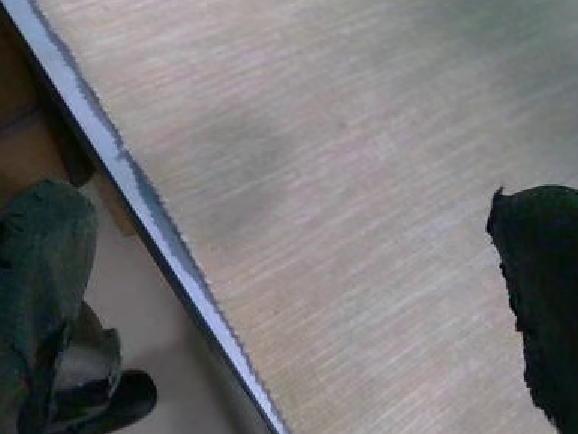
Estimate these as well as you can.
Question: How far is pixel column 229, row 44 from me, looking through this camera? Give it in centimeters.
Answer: 24.1 centimeters.

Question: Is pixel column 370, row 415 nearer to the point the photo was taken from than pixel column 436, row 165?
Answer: Yes.

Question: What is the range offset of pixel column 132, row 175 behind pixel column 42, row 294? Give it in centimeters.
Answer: 13.2 centimeters.

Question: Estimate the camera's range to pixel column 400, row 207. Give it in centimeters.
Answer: 21.9 centimeters.

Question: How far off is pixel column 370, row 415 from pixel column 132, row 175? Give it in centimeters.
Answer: 11.0 centimeters.

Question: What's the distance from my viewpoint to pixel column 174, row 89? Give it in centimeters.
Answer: 22.8 centimeters.

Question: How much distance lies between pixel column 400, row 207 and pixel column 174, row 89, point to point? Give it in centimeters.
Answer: 9.5 centimeters.

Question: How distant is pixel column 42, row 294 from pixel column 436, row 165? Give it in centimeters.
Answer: 17.5 centimeters.

